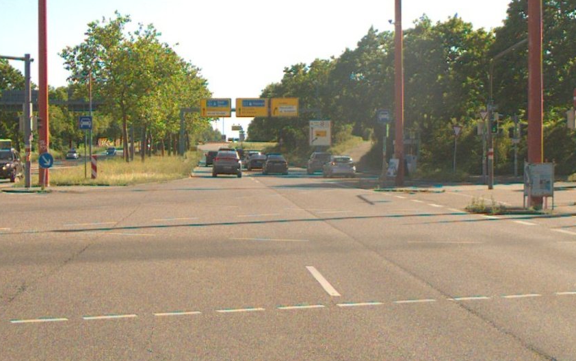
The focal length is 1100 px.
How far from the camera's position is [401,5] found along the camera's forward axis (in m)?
55.4

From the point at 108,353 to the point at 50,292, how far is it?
375cm

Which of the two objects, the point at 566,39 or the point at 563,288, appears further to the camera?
the point at 566,39

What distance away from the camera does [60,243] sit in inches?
734

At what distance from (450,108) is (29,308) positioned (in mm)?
66411

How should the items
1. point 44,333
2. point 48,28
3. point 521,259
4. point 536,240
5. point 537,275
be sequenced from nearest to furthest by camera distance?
point 44,333 < point 537,275 < point 521,259 < point 536,240 < point 48,28

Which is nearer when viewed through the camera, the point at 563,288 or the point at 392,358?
the point at 392,358

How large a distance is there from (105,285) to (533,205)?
20.4 m

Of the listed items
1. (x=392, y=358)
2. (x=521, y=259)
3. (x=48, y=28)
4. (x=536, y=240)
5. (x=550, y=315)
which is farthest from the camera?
(x=48, y=28)

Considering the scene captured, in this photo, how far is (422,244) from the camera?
62.9 ft

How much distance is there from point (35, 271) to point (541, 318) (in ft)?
21.3

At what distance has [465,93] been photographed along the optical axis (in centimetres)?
7479

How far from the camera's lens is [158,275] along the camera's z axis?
14.0 meters

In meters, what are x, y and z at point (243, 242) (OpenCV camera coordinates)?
(-0.77, 1.02, 19.19)

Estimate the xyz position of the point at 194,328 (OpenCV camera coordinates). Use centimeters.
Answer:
(-85, 127, 998)

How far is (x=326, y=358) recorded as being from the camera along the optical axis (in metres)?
8.68

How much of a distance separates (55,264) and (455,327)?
6949 millimetres

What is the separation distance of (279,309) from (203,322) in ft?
3.97

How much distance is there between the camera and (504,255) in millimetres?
17268

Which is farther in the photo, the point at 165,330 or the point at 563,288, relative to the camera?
the point at 563,288

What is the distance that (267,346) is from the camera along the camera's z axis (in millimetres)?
9174

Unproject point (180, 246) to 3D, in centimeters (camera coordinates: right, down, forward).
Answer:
(-180, 104, 1840)

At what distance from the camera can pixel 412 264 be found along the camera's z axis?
15.9m
